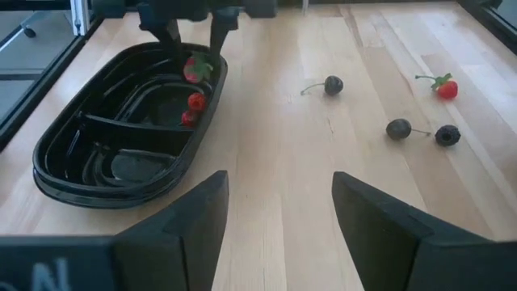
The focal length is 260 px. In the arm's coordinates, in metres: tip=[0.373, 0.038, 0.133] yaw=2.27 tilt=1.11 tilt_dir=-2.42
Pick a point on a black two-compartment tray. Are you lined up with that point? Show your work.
Black two-compartment tray: pixel (115, 149)
Going straight down, the gripper lands at: (278, 288)
Offset right in the picture ≈ -0.178 m
Offset up in the picture ≈ 0.137 m
Picture right, in the arm's axes = (cos(yaw), sin(yaw)) = (cos(2.27), sin(2.27)) = (-0.644, 0.765)
Picture up, in the arm's axes = (-sin(yaw), cos(yaw)) = (-0.765, -0.644)
Move = offset right · picture right + offset up · picture up = -0.178 · (-0.644, 0.765) + 0.137 · (-0.765, -0.644) = (0.010, -0.224) m
Goal = tip + move = (0.373, 0.038) + (0.010, -0.224) = (0.383, -0.186) m
Distance to move = √(0.010² + (-0.224)²) = 0.224 m
Lined up (within 0.02 m)? 0.224 ≥ 0.02, so no
